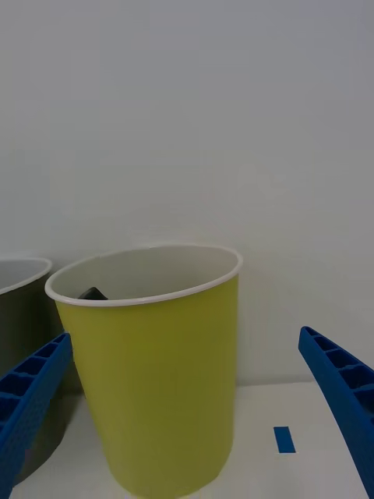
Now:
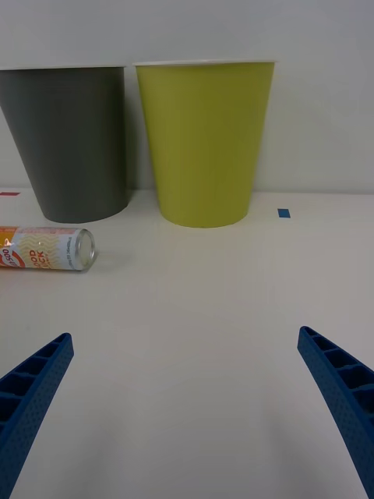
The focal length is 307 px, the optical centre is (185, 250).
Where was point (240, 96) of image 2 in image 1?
[195, 329]
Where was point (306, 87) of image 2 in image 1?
[281, 264]
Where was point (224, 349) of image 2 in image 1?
out of view
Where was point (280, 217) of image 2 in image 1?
[280, 453]
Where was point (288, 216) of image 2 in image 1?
[291, 448]
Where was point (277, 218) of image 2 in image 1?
[277, 454]
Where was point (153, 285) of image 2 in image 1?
out of view
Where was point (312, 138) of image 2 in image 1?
[299, 317]
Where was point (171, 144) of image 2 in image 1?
[103, 394]
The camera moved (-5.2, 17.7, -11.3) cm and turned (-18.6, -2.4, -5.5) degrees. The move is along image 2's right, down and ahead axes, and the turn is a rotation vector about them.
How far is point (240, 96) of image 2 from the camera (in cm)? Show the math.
In image 1: (195, 329)
Lens distortion: small
With the camera's turn undone = (195, 329) rotated by (18.6, 2.4, 5.5) degrees = (205, 229)
Disparity in y = 229 − 96 = 133 px
Pixels from centre = 229 − 250 = -21 px
Depth = (focal length × move down − pixels from centre × move ahead) / disparity = (307 × 17.7 − (-21) × (-11.3)) / 133 = (5433.9 − 237.3) / 133 = 5196.6 / 133 = 39.1 cm
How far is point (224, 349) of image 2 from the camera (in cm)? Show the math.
In image 1: out of view, so can't triangulate
Depth by eye ≈ 28.0 cm
